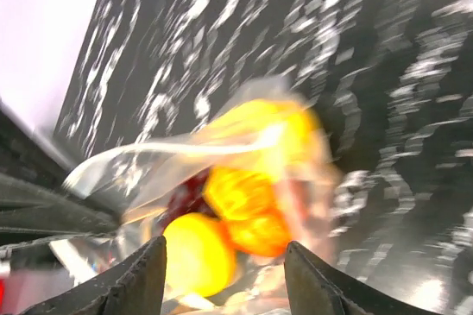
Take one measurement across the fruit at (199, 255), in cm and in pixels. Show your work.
Physical size ≈ 7.3 cm
Endpoints: (197, 213), (202, 295)
Apparent size = √((202 − 197)² + (295 − 213)²) = 82 px
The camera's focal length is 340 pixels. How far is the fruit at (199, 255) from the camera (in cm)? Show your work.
Distance = focal length × physical size / apparent size = 340 × 7.3 / 82 = 30.3 cm
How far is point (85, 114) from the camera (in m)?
0.585
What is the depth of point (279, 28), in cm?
37.0
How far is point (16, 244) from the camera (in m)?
0.173
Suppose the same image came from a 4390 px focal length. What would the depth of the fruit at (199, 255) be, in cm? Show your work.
Distance = focal length × physical size / apparent size = 4390 × 7.3 / 82 = 390.8 cm
